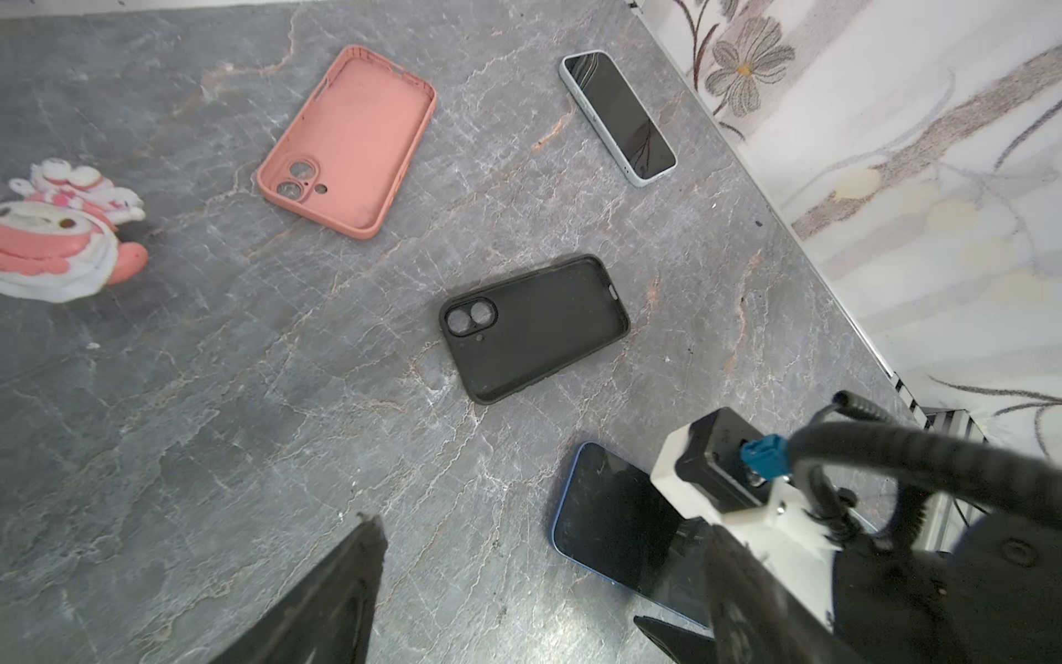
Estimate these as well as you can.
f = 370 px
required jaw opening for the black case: 0.077m.
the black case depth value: 0.284m.
